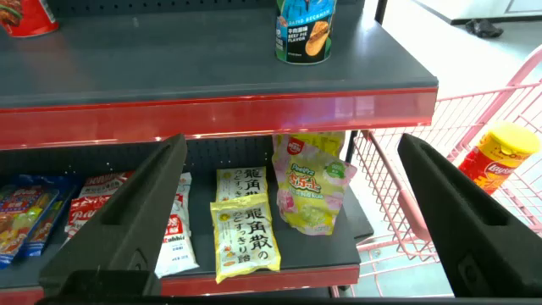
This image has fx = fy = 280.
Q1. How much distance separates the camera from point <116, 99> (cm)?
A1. ~26.7 centimeters.

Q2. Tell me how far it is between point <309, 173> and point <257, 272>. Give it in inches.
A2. ~8.9 inches.

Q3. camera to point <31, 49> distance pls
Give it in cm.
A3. ~38.5 centimeters.

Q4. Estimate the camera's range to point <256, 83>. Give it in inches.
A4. ~11.2 inches.

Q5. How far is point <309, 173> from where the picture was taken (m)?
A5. ~0.553 meters.

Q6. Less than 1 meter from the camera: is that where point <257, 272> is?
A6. Yep.

